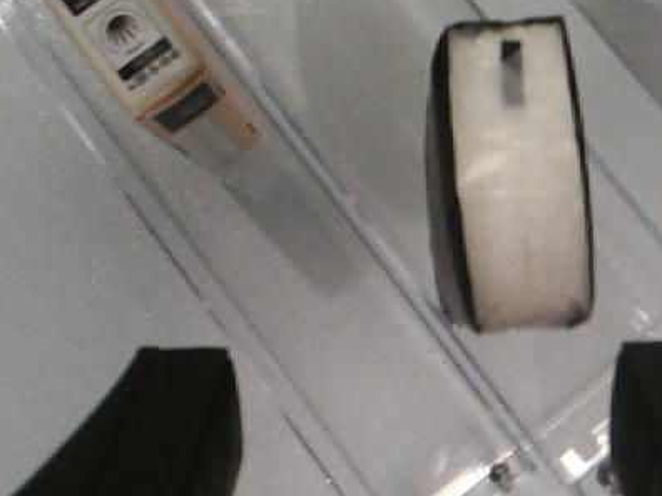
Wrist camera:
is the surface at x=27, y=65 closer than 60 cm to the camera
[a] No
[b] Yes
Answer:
[b]
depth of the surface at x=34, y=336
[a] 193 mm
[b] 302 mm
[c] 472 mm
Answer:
[b]
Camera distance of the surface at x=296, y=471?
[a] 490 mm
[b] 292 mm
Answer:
[b]
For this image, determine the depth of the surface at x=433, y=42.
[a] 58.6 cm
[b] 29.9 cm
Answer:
[b]
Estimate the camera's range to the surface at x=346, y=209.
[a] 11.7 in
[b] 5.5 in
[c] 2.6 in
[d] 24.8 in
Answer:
[a]
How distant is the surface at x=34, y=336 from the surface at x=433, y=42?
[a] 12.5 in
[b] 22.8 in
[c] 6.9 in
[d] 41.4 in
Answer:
[c]
